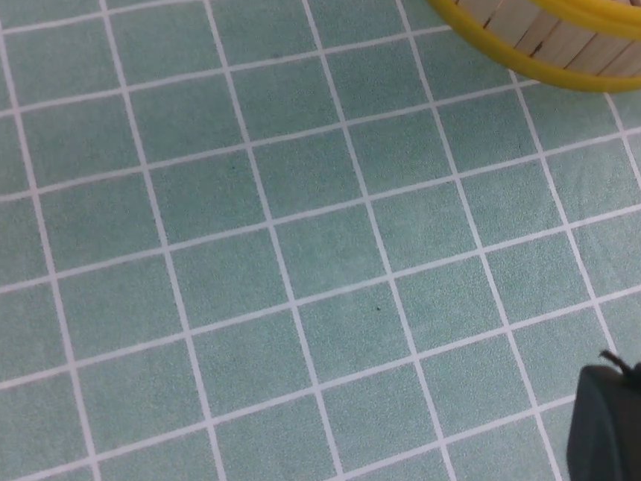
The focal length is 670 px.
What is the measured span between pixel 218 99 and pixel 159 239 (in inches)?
2.93

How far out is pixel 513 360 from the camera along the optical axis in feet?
1.026

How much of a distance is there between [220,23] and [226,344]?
0.159 m

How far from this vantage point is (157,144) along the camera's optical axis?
0.321 metres

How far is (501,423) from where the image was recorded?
0.305 metres

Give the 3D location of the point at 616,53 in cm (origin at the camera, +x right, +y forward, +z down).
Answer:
(14.2, 31.7, -9.0)

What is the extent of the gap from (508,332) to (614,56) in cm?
14.3

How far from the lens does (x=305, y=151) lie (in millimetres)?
329

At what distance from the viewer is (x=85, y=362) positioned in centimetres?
29.3

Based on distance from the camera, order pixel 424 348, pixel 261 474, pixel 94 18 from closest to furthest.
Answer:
pixel 261 474
pixel 424 348
pixel 94 18

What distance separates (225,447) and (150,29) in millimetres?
200

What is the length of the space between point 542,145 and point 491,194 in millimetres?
41

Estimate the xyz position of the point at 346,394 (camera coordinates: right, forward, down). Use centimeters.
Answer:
(1.2, 30.1, 6.9)

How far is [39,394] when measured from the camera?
28.7 centimetres

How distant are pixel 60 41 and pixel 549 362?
27.7cm

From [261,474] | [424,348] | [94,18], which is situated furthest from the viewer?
[94,18]

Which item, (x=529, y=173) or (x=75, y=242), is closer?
(x=75, y=242)

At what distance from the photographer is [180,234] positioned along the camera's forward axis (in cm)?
31.1

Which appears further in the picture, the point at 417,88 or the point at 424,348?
the point at 417,88

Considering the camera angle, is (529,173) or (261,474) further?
(529,173)

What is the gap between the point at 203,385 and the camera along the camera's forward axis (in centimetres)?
29.5

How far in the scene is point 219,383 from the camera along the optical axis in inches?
11.66

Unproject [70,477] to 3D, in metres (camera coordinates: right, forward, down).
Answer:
(-0.101, 0.281, 0.097)
